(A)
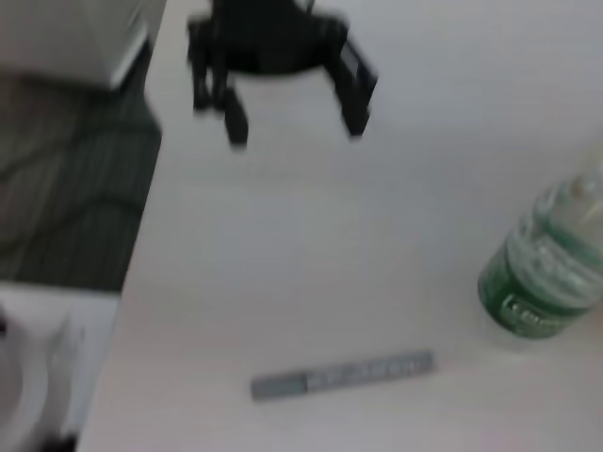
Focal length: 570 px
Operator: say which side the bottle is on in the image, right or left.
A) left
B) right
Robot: B)
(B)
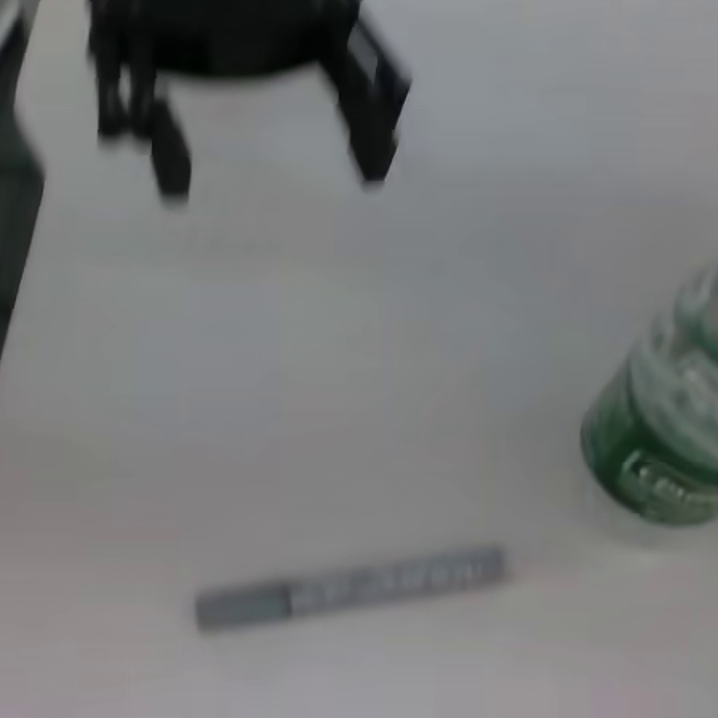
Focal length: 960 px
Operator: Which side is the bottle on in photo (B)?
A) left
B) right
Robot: B)
